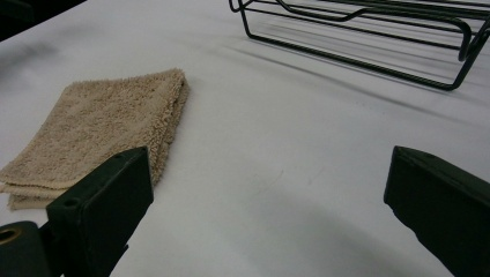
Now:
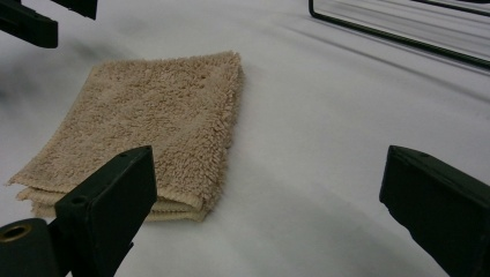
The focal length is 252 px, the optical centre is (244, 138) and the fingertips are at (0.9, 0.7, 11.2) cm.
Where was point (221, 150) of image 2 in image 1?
[159, 143]
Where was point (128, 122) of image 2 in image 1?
[90, 128]
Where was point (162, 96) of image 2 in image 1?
[119, 106]
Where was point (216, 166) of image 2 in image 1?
[154, 154]
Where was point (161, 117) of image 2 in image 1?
[116, 122]
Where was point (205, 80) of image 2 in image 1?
[154, 92]
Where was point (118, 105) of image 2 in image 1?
[83, 116]
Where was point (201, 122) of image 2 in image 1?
[145, 123]
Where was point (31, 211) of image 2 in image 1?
[8, 205]
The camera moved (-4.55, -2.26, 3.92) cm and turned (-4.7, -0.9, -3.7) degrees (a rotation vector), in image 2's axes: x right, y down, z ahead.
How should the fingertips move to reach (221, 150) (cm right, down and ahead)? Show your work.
In image 1: (159, 143)
Lens distortion: small
Corrected for the turn = (159, 143) rotated by (4.7, 0.9, 3.7) degrees = (164, 117)
Shift in x = 164 − 221 = -57 px
Pixels from centre = 164 − 244 = -80 px
Depth = (focal length × move right − pixels from centre × move ahead) / shift = (252 × (-4.55) − (-80) × 3.92) / (-57) = (-1146.6 − (-313.6)) / (-57) = -833 / (-57) = 14.6 cm
Right of the camera = (x − centre x) × depth / focal length = (221 − 244) × 14.6 / 252 = -1.3 cm
Down from the camera = (y − centre y) × depth / focal length = (150 − 138) × 14.6 / 252 = 0.7 cm
From the fingertips = (right, down, depth) − fingertips = (-1.3, 0.7, 14.6) − (0.9, 0.7, 11.2) = (-2.2, 0.0, 3.4) cm
Between the fingers? no
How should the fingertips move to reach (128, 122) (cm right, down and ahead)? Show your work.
In image 1: (90, 128)
Lens distortion: small
Corrected for the turn = (90, 128) rotated by (4.7, 0.9, 3.7) degrees = (96, 98)
Shift in x = 96 − 128 = -32 px
Pixels from centre = 96 − 244 = -148 px
Depth = (focal length × move right − pixels from centre × move ahead) / shift = (252 × (-4.55) − (-148) × 3.92) / (-32) = (-1146.6 − (-580.16)) / (-32) = -566.44 / (-32) = 17.7 cm
Right of the camera = (x − centre x) × depth / focal length = (128 − 244) × 17.7 / 252 = -8.1 cm
Down from the camera = (y − centre y) × depth / focal length = (122 − 138) × 17.7 / 252 = -1.1 cm
From the fingertips = (right, down, depth) − fingertips = (-8.1, -1.1, 17.7) − (0.9, 0.7, 11.2) = (-9.0, -1.8, 6.5) cm
Between the fingers? no
